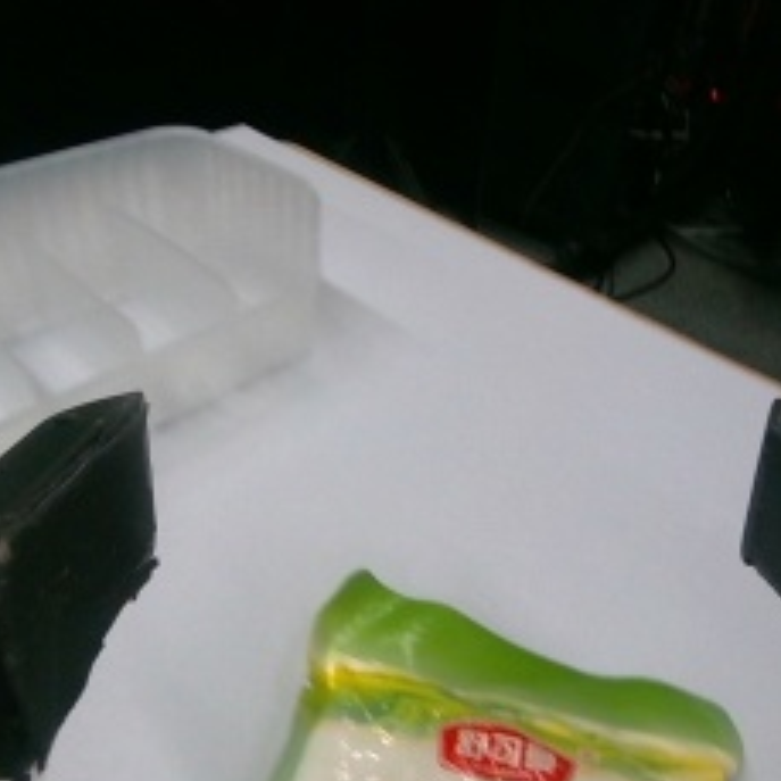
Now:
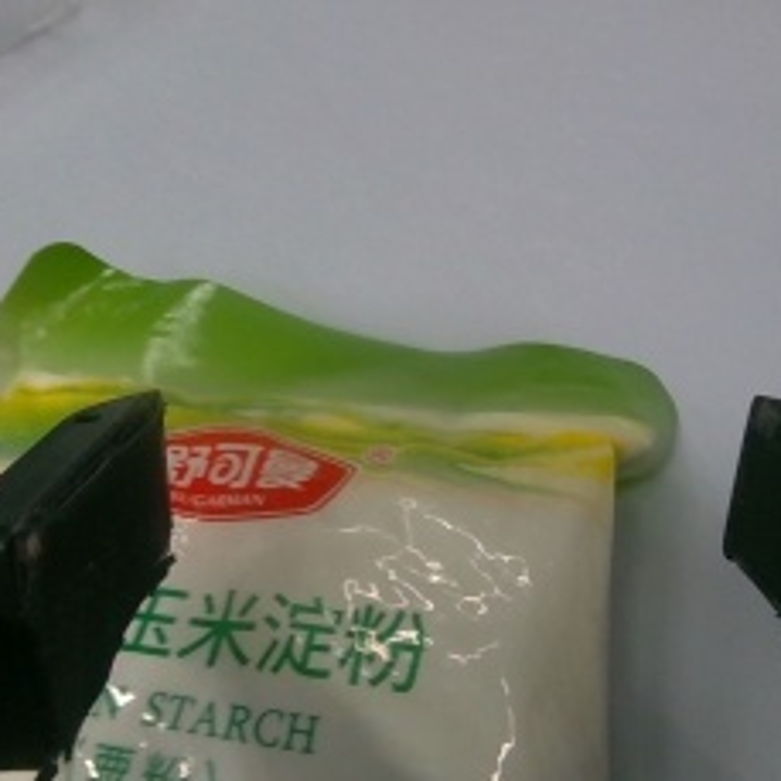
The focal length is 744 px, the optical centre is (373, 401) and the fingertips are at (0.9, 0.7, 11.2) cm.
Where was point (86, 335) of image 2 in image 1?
[381, 637]
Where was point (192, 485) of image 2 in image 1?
[483, 759]
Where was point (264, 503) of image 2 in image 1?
[532, 778]
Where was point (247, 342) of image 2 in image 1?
[478, 653]
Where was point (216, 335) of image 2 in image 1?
[460, 646]
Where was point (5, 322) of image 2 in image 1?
[332, 621]
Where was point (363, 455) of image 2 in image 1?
[578, 754]
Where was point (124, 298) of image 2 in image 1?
[400, 611]
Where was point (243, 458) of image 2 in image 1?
[512, 746]
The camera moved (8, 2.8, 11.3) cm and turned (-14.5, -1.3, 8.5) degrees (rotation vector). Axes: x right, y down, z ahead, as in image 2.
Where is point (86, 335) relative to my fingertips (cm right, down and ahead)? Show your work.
Same point in image 1: (381, 637)
Lens distortion: small
With the camera's turn undone = (381, 637) rotated by (14.5, 1.3, -8.5) degrees = (417, 437)
Disparity in x = 417 - 86 = 331 px
Pixels from centre = 417 - 373 = 44 px
Depth = (focal length * move right - pixels from centre * move ahead) / disparity = (744 * 8 - 44 * 11.3) / 331 = (5952 - 497.2) / 331 = 5454.8 / 331 = 16.5 cm
Right of the camera = (x - centre x) * depth / focal length = (86 - 373) * 16.5 / 744 = -6.4 cm
Down from the camera = (y - centre y) * depth / focal length = (335 - 401) * 16.5 / 744 = -1.5 cm
Offset = (right, down, depth) - fingertips = (-6.4, -1.5, 16.5) - (0.9, 0.7, 11.2) = (-7.3, -2.2, 5.3) cm
If I closed now, would that point be between the fingertips? no
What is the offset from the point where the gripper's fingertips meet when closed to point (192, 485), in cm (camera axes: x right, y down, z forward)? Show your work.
Same point in image 1: (483, 759)
Lens distortion: small
With the camera's turn undone = (483, 759) rotated by (14.5, 1.3, -8.5) degrees = (526, 531)
Disparity in x = 526 - 192 = 334 px
Pixels from centre = 526 - 373 = 153 px
Depth = (focal length * move right - pixels from centre * move ahead) / disparity = (744 * 8 - 153 * 11.3) / 334 = (5952 - 1728.9) / 334 = 4223.1 / 334 = 12.6 cm
Right of the camera = (x - centre x) * depth / focal length = (192 - 373) * 12.6 / 744 = -3.1 cm
Down from the camera = (y - centre y) * depth / focal length = (485 - 401) * 12.6 / 744 = 1.4 cm
Offset = (right, down, depth) - fingertips = (-3.1, 1.4, 12.6) - (0.9, 0.7, 11.2) = (-4.0, 0.7, 1.4) cm
If I closed now, would that point be between the fingertips? maybe
